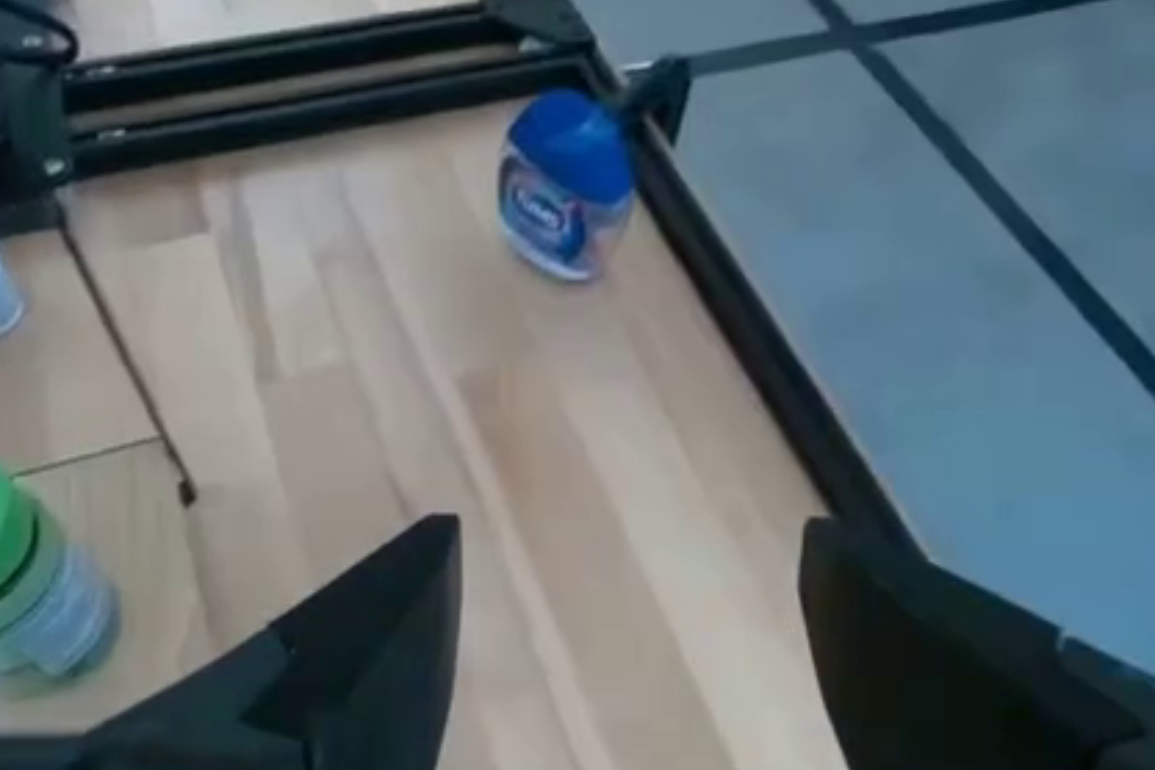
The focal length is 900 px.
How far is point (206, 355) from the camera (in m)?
0.45
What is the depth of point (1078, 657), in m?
0.07
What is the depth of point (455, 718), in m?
0.37
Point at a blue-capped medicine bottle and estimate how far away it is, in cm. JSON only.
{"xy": [566, 167], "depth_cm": 43.4}
